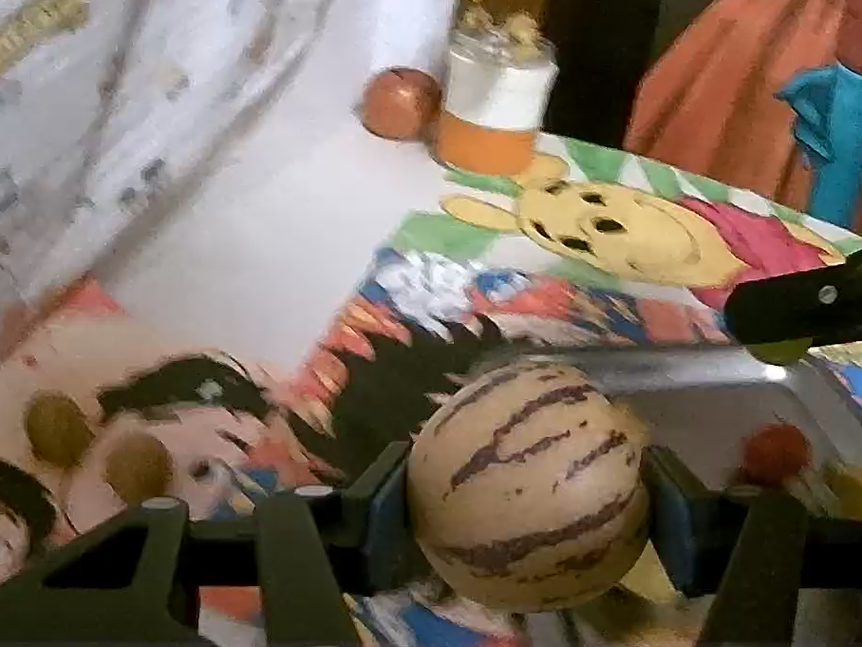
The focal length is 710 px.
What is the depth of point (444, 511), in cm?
12.5
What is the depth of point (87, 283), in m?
0.30
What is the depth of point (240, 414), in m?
0.28
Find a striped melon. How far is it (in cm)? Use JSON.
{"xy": [530, 483], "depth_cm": 12.2}
